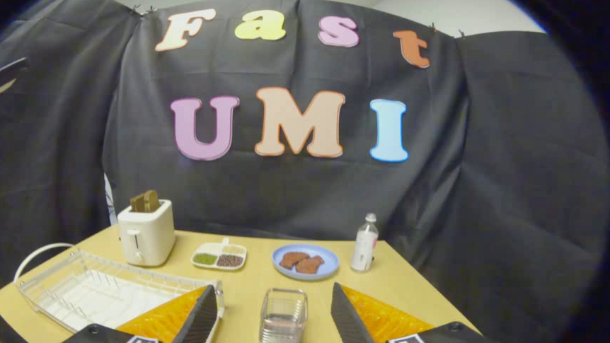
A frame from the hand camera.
Find a bottle. Give the pixel, then the depth in millimetres. Don't guess: give "none" if it isn't shown. x=366, y=242, 620 millimetres
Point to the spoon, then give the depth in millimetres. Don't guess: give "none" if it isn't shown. none
Where in the image do you see the dish rack, and how far from the camera (in millimetres)? Don't guess: give "none" if it isn't shown. x=105, y=290, 316 millimetres
Does this frame include the toaster? Yes
